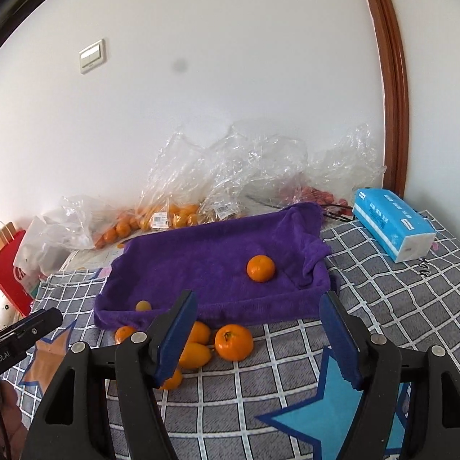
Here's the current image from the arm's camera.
Which object is smaller, the blue tissue box at (403, 233) or the orange at (261, 268), in terms of real physical size? Answer: The orange
Please say whether the orange at (261, 268) appears left or right of the blue tissue box at (403, 233) in the photo. Answer: Left
